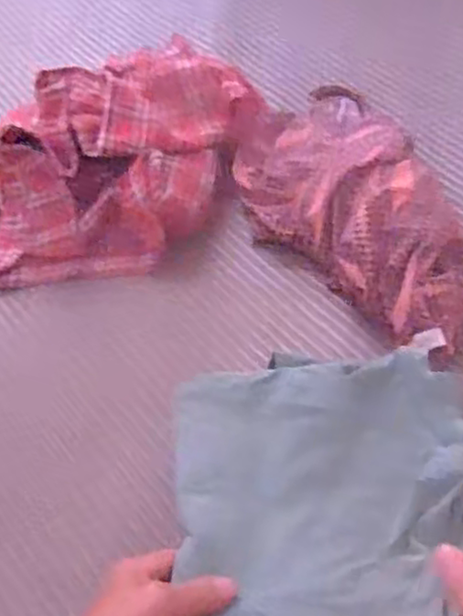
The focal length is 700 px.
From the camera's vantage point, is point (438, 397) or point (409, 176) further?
point (409, 176)

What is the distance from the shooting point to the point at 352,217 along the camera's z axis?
592 millimetres

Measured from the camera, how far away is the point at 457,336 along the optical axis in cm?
56.9

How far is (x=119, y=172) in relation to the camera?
0.662 m

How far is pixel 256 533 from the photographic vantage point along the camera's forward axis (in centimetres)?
47.5

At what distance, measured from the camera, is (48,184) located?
0.670m

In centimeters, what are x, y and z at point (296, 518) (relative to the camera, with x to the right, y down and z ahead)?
(4.6, 14.9, 48.1)

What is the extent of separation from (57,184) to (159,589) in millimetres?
400

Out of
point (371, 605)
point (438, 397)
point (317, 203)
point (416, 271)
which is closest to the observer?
point (371, 605)

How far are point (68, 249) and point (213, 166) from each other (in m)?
0.157

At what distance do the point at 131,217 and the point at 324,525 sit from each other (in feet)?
1.107

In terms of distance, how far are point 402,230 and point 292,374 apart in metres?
0.153

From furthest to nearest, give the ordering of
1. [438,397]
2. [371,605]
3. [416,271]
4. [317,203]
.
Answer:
[317,203] → [416,271] → [438,397] → [371,605]

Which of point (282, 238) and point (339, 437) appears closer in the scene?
point (339, 437)

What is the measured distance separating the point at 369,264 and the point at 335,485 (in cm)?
18.7

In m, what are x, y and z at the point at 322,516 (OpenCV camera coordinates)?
(0.064, 0.147, 0.480)

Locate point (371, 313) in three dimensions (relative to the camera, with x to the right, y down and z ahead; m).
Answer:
(0.120, 0.005, 0.598)

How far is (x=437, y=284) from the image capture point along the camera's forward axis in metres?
0.561

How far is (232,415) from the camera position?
526mm

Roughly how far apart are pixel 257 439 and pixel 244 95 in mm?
355

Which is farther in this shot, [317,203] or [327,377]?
[317,203]

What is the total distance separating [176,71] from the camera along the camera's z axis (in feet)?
2.387

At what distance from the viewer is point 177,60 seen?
73.8 cm
